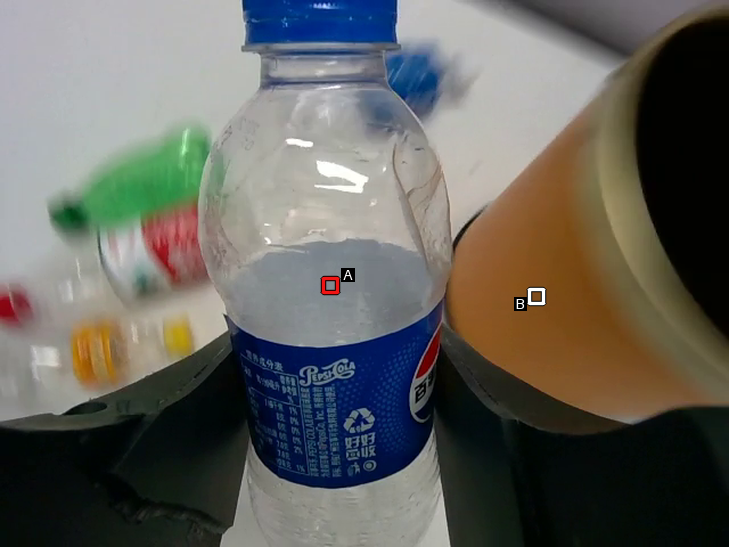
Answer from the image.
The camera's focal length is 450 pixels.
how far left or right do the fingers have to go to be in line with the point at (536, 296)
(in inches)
Right: 4.4 inches
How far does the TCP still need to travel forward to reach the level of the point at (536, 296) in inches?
~3.3 inches
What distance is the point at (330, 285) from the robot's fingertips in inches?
~2.3 inches
